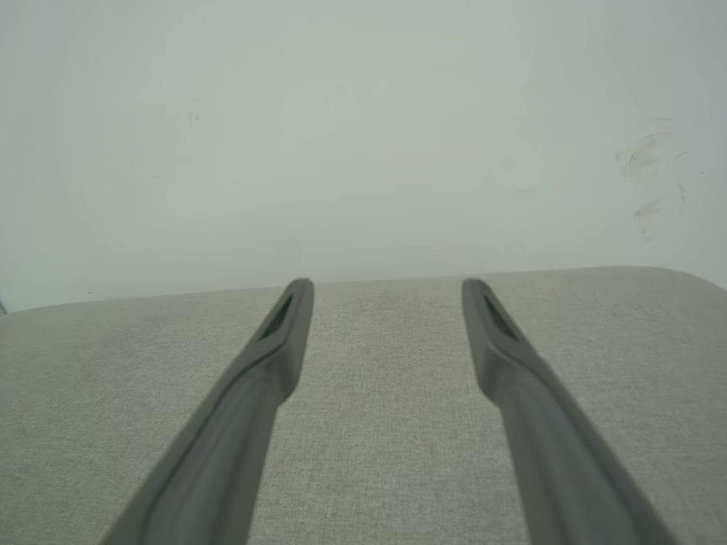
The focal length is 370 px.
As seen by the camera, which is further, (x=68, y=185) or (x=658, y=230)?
(x=68, y=185)

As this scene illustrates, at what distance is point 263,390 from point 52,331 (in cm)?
58.8

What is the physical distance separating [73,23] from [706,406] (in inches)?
38.54

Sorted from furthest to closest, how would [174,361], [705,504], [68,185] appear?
[68,185] > [174,361] > [705,504]

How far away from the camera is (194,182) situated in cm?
69.4

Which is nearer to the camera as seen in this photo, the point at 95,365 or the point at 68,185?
the point at 95,365

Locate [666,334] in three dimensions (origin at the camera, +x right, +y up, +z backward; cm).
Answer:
(28.5, -5.9, -32.7)

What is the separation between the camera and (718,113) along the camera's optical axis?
1.689ft

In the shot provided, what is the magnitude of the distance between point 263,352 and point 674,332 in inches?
15.86

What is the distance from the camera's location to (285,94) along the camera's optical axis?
0.609m

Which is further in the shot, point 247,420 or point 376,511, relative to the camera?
point 376,511

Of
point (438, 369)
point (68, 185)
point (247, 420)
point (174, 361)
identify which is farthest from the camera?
point (68, 185)

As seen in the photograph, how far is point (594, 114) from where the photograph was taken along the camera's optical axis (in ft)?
1.796

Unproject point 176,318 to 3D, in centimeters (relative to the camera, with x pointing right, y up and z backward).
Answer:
(-24.0, -5.9, -48.4)

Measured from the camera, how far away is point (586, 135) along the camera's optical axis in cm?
56.0

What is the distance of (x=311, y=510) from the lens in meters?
0.226

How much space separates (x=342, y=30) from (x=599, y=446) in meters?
0.647

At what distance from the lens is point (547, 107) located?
555 mm

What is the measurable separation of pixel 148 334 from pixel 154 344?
33mm

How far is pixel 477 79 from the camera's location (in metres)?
0.556

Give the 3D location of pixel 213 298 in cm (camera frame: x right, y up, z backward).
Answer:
(-21.7, -3.7, -54.2)

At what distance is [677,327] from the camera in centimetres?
33.6

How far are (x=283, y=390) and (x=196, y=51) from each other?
0.697 metres
